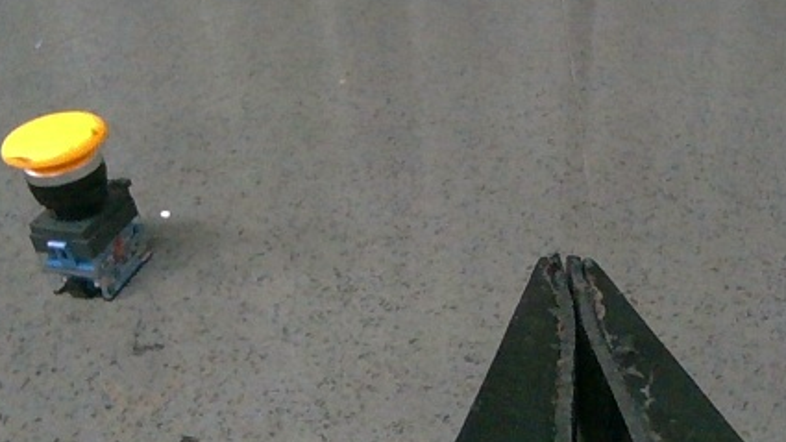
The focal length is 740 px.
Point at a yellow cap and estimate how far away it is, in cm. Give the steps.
Location: (54, 143)
Endpoints: (2, 142), (100, 142)
Apparent size = 100 − 2 = 98 px
Real size ≈ 3.6 cm
Distance = focal length × real size ÷ apparent size = 740 × 3.6 ÷ 98 = 27.2 cm
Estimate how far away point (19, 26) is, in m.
0.583
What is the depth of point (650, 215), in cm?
36.5
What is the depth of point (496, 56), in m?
0.526
